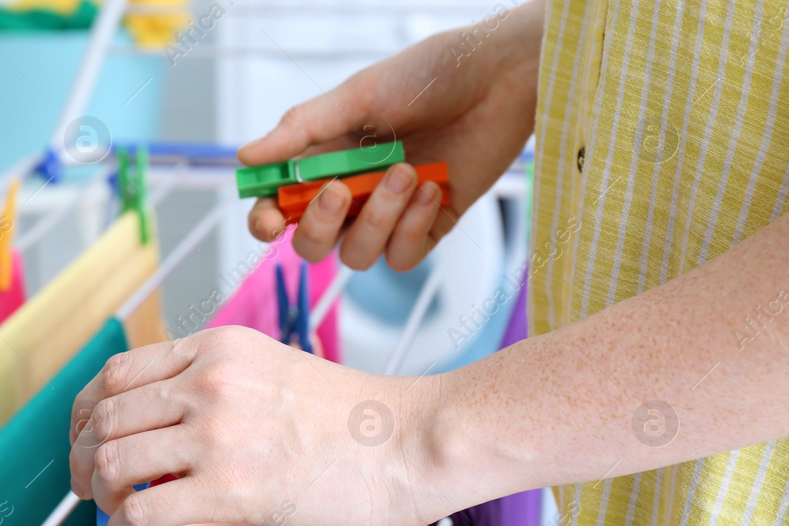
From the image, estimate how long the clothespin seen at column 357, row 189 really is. 8.1 cm.
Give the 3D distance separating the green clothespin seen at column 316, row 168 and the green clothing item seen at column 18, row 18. 83.3 cm.
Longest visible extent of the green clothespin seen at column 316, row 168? 7.8 cm.
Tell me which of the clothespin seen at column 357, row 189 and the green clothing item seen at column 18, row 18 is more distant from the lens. The green clothing item.
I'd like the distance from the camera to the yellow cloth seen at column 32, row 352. 76.4 cm.
